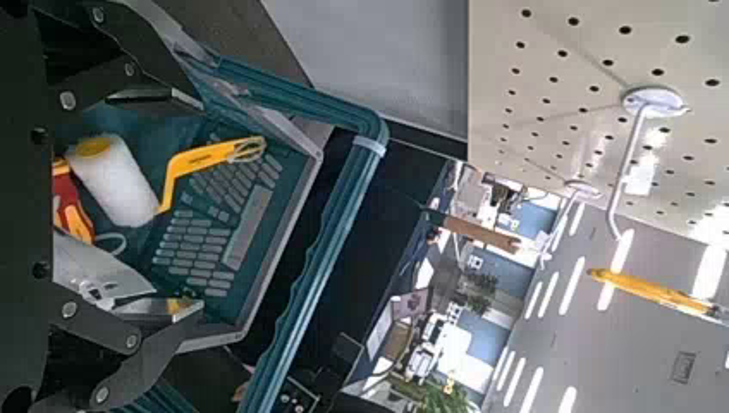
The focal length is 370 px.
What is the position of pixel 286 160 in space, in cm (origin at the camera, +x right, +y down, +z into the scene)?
(-8.1, -5.0, 37.3)

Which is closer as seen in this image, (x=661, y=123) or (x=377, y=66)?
(x=661, y=123)

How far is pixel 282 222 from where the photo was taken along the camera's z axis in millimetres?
375

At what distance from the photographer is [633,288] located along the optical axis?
0.365m

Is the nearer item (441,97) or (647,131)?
(647,131)

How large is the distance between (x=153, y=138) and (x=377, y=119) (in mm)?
277

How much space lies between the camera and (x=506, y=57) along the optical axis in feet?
0.931

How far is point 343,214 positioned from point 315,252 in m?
0.024

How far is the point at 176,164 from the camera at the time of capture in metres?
0.345

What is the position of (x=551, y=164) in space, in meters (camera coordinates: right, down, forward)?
(0.200, -0.051, 0.404)

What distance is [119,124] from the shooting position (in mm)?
331

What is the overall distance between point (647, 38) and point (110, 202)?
406 mm

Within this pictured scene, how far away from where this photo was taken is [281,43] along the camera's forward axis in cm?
48.5

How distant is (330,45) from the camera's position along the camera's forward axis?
440 millimetres

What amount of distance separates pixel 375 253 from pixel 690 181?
125.3 centimetres

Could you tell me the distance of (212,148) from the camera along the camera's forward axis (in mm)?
358

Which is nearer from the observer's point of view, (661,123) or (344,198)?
(344,198)

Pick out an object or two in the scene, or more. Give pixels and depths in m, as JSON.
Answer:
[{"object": "crate floor", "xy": [224, 233], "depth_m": 0.393}, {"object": "tube", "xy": [104, 181], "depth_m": 0.295}]
